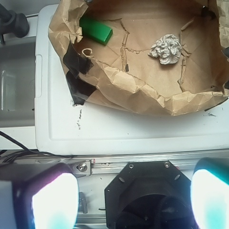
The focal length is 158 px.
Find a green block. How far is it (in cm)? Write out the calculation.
Pixel: (96, 29)
Endpoints: (90, 39), (99, 20)
Size in pixels = sqrt((99 - 90)**2 + (39 - 20)**2) = 21 px
Actual size ~ 3.4 cm
Depth = focal length * actual size / size in pixels = 158 * 3.4 / 21 = 25.6 cm
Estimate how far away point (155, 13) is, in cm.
27.0
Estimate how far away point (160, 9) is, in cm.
26.7
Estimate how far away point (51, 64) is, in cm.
27.2
